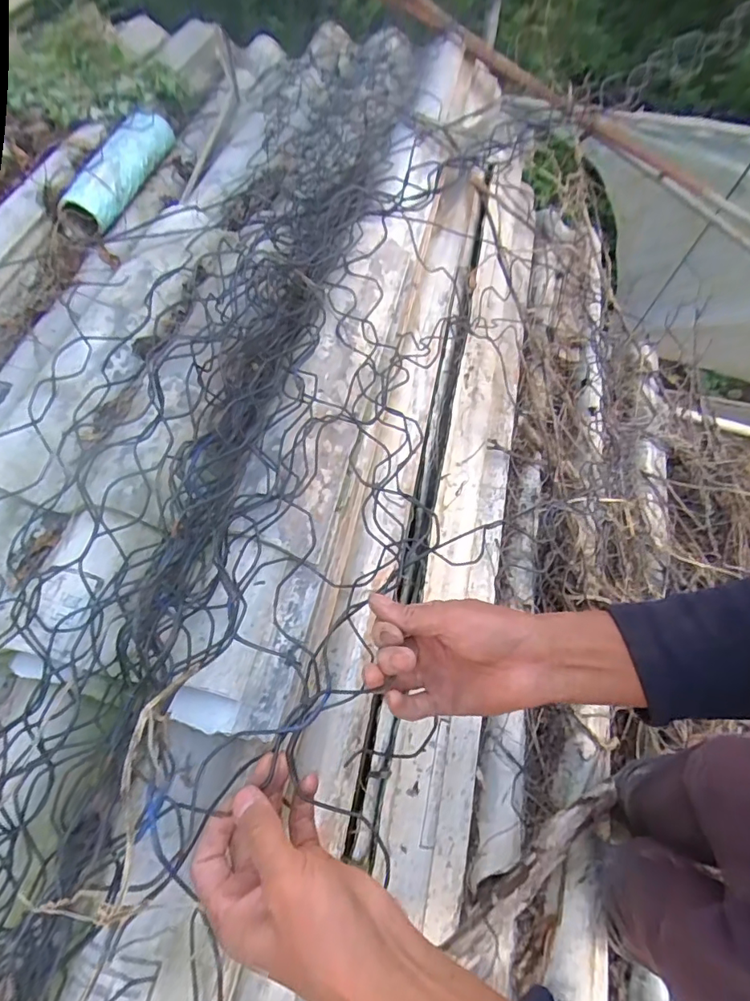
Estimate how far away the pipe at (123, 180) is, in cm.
84.7
